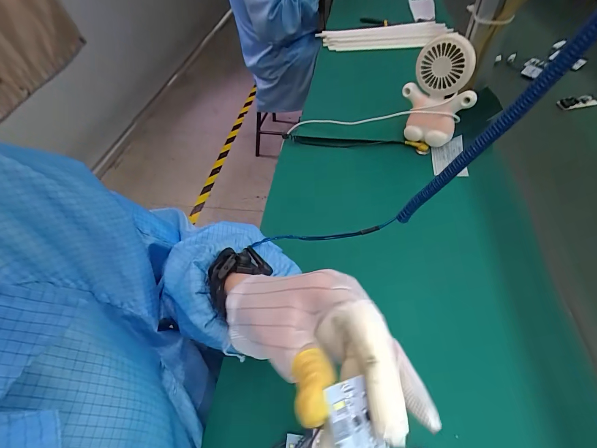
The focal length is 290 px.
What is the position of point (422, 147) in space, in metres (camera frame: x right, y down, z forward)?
(0.209, -0.128, 0.489)

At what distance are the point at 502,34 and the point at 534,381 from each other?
46.5 centimetres

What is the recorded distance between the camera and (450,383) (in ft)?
1.418

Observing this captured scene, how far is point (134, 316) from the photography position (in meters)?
0.277

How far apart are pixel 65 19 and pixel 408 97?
69.68 inches

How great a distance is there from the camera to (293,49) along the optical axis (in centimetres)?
122.9

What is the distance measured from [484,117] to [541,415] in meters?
0.423

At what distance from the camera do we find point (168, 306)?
31.9cm

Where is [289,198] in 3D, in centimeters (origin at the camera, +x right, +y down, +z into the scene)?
(-1.9, -5.4, 61.8)

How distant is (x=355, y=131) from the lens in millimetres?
507

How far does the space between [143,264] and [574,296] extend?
517 millimetres

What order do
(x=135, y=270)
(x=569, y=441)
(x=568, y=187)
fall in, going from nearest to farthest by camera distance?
(x=135, y=270) → (x=569, y=441) → (x=568, y=187)

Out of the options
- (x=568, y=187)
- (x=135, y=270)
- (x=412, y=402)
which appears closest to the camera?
(x=412, y=402)

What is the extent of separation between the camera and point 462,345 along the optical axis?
434 mm

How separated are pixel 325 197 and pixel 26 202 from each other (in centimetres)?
47.7

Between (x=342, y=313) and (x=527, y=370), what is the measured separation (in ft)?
1.335

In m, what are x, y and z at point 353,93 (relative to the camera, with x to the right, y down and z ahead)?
(0.215, -0.511, 1.138)

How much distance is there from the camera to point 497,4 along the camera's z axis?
0.364 meters

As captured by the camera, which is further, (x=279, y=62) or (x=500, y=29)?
(x=279, y=62)

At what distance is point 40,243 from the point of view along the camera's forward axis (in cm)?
20.0

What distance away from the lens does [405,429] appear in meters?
0.129

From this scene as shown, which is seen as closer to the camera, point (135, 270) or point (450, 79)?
point (135, 270)

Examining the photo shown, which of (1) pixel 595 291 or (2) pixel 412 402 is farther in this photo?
(1) pixel 595 291
